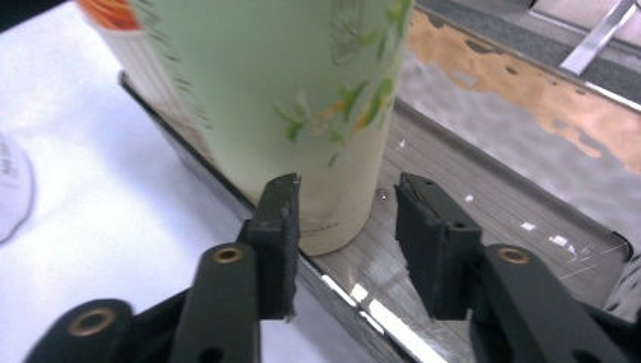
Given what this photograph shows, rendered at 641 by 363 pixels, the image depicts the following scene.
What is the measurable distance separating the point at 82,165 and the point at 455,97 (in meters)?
0.268

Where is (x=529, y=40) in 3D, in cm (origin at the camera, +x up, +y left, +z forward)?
(53.1, -79.0, 122.7)

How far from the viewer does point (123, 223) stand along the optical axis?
8.41 inches

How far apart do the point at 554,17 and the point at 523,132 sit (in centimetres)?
148.2

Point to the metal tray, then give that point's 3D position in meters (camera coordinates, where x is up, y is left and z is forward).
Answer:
(484, 188), at (-0.005, -0.106, 0.212)

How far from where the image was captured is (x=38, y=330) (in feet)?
0.601

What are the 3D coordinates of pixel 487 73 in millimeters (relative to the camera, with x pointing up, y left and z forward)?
(61, -96, 186)

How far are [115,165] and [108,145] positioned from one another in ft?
0.071

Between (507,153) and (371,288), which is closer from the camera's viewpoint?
(371,288)

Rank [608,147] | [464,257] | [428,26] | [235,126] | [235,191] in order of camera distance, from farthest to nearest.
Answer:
[428,26] → [608,147] → [235,191] → [235,126] → [464,257]

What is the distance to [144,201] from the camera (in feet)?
0.724

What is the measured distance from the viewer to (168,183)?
0.227 metres

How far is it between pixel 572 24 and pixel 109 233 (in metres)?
1.645

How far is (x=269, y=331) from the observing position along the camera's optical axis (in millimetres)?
176

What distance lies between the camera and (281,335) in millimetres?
175

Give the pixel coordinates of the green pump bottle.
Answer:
(303,97)

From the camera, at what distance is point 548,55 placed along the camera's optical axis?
1.182 m

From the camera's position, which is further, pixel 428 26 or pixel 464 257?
pixel 428 26

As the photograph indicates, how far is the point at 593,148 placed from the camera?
0.562 ft
